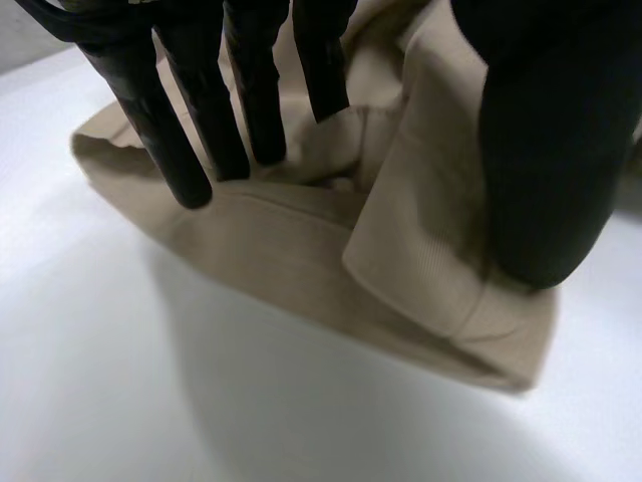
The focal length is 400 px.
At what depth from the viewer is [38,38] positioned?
0.549m

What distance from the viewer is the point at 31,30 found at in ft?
1.775
